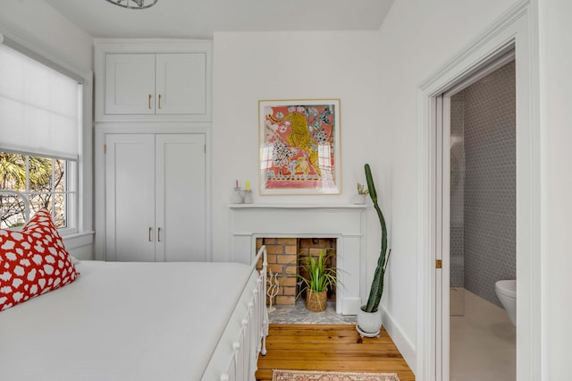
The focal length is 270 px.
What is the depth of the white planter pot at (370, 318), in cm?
216.0
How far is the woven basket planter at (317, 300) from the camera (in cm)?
260.0
